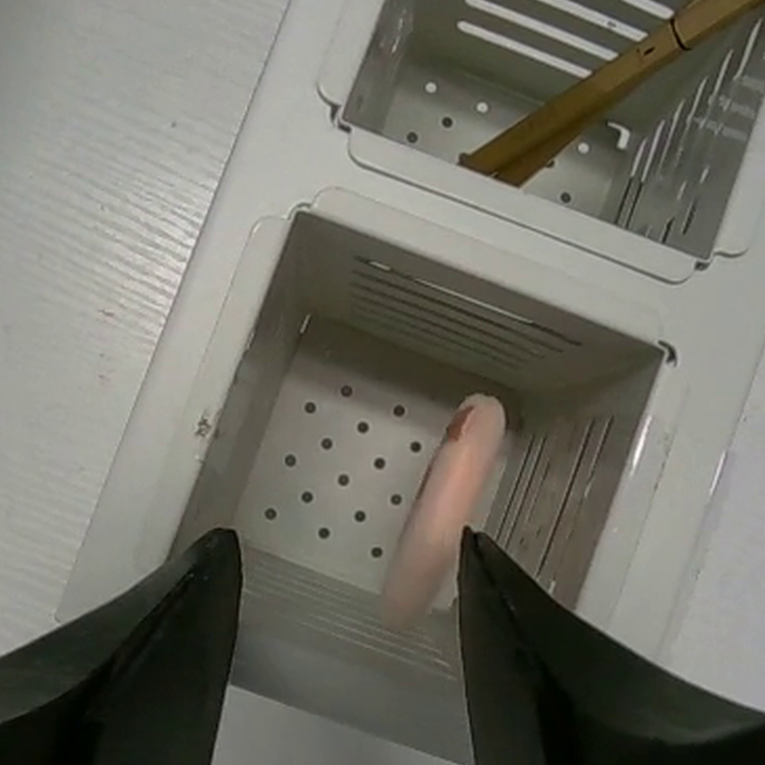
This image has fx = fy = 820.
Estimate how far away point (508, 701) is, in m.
0.093
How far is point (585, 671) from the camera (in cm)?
8.5
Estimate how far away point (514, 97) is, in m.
0.260
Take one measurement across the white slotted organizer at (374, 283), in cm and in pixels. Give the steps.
True span ≈ 10.4 cm
Opposite edges: (220, 192), (751, 379)
Span in the image = √((751 − 220)² + (379 − 192)²) = 563 px
